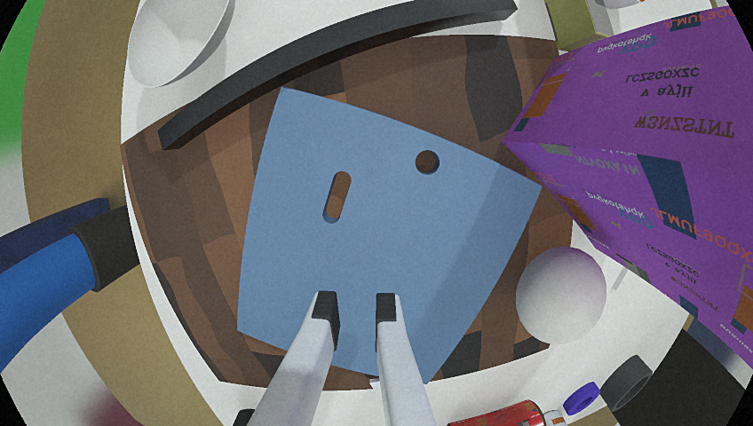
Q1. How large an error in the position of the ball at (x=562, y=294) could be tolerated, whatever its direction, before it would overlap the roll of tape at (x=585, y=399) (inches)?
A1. Roughly 9.8 inches

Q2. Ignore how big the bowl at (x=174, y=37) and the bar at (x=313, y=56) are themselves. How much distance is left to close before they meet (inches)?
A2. Roughly 0.6 inches

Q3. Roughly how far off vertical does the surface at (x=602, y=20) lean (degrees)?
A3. Roughly 90 deg

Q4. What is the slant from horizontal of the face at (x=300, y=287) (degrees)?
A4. Roughly 0 deg

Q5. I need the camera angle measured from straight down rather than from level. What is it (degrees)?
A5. Roughly 16 deg

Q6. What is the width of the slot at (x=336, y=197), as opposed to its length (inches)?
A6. Roughly 0.4 inches

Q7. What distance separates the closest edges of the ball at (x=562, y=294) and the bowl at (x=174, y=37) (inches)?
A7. Roughly 8.9 inches

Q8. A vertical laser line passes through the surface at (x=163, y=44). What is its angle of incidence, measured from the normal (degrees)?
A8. Roughly 48 deg

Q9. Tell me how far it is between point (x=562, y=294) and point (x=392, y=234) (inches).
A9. Roughly 4.2 inches

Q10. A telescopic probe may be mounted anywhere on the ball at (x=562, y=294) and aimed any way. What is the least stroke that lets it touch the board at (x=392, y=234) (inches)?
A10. Roughly 0.5 inches

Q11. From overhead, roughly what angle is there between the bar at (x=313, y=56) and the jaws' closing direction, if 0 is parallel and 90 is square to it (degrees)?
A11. Roughly 21 deg

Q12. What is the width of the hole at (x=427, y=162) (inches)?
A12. Roughly 0.5 inches

